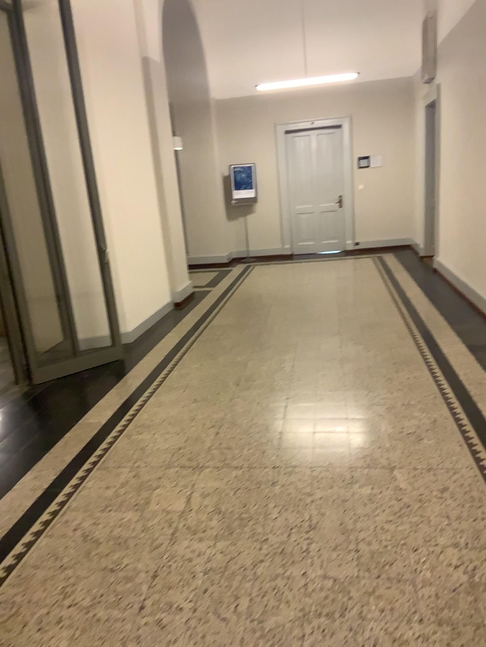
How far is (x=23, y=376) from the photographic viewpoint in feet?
14.8

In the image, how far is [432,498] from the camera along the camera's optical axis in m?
2.51

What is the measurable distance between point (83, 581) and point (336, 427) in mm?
1706

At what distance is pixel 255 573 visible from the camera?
2133mm

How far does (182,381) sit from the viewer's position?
4281mm

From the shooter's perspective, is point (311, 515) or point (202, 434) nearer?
point (311, 515)

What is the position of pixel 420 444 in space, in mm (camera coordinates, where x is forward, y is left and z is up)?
(2994, -989, -713)

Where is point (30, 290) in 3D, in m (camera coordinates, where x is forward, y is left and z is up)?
(4.48, 1.76, 0.21)

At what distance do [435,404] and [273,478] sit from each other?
130 cm

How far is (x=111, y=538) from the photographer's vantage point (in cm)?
244

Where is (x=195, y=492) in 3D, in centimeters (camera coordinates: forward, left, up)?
(273, 24, -89)

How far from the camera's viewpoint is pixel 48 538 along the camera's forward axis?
248 cm

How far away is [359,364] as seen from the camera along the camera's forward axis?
436 cm

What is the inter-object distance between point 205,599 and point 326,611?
17.8 inches

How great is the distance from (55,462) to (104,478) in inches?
15.4

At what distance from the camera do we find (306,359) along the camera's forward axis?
4.57 meters

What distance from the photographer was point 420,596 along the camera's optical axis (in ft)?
6.37

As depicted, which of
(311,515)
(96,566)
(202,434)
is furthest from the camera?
(202,434)

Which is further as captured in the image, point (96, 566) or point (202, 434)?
point (202, 434)

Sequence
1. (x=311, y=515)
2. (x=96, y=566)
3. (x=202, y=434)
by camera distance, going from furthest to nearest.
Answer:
(x=202, y=434), (x=311, y=515), (x=96, y=566)

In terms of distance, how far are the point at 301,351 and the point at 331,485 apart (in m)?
2.15

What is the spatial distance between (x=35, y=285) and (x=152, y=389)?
1364 mm
